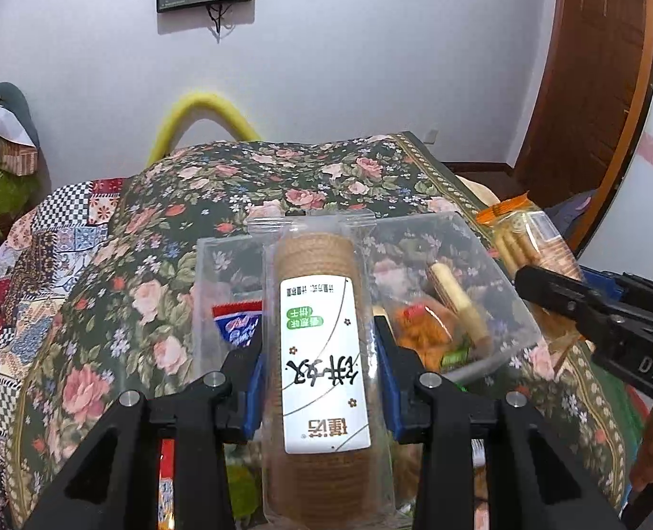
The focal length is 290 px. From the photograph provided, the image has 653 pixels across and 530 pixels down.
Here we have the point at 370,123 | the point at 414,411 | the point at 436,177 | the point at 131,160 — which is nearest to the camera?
the point at 414,411

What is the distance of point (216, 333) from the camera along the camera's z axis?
0.680ft

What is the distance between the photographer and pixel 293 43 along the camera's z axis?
39.70 inches

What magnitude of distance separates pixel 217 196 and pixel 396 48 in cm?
132.9

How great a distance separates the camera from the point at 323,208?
0.418m

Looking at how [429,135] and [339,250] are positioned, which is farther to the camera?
[429,135]

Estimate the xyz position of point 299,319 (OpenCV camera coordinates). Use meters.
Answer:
(-0.009, 0.018, 0.094)

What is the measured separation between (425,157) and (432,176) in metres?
0.077

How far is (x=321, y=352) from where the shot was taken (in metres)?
0.088

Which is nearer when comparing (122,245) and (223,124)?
(122,245)

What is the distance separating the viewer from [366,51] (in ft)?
3.669

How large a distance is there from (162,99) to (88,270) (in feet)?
3.484

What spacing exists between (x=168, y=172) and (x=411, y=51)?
135.3 cm

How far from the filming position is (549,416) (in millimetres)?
194

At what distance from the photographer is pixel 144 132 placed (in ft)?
3.477

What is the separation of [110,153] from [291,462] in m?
1.536

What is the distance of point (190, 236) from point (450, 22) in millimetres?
1667

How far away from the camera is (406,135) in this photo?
611mm

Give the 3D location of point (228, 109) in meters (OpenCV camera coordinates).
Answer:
(-0.443, -0.698, 1.135)

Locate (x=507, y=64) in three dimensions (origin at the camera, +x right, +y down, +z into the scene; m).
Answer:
(1.186, -1.282, 1.290)

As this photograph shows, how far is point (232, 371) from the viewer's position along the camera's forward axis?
3.34 inches

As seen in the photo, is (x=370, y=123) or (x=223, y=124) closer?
(x=223, y=124)

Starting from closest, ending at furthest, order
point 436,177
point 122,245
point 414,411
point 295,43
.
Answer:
point 414,411 < point 122,245 < point 436,177 < point 295,43
